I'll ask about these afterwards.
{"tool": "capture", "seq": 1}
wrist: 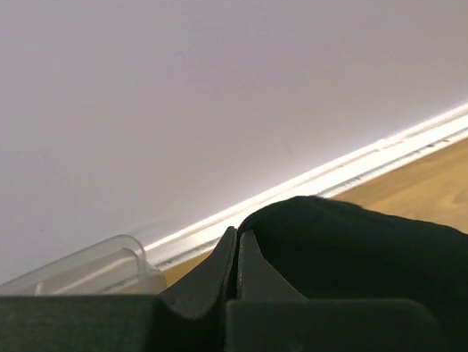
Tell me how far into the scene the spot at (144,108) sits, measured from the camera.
about 31.5 centimeters
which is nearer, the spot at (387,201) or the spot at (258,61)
the spot at (258,61)
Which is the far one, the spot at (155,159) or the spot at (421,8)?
the spot at (155,159)
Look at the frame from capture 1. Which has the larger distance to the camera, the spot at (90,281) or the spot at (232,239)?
the spot at (90,281)
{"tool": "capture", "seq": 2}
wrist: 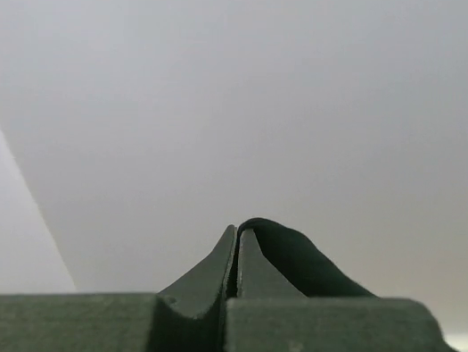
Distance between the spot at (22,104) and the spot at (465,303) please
about 82.9 centimeters
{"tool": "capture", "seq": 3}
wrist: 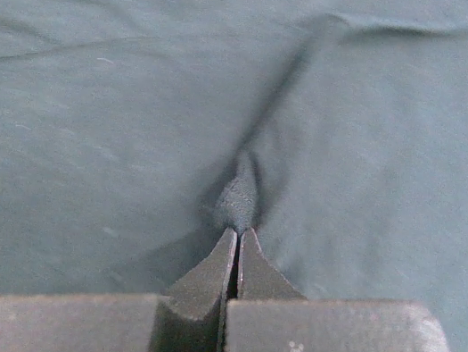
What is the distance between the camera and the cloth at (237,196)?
about 16.6 centimeters
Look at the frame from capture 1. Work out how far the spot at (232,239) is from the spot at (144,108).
about 22.1 centimeters
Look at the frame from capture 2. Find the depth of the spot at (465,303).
about 62.3 centimeters
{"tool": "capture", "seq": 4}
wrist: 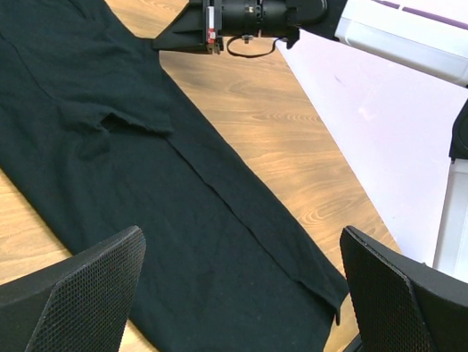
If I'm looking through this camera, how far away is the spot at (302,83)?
about 93.2 centimeters
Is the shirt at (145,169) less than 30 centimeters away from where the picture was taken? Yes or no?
no
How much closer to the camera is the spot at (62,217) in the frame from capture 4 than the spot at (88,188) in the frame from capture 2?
26.1 centimeters
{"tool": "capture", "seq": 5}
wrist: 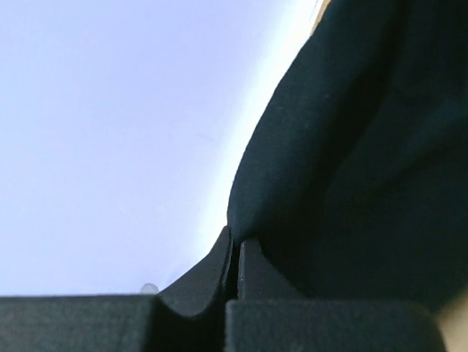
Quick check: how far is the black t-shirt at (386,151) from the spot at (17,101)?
about 35.4 centimeters
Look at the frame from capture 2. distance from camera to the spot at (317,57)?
about 46.7 centimeters
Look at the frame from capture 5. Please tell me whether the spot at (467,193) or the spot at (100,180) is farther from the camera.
the spot at (100,180)
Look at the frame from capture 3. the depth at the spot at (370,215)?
about 18.7 centimeters
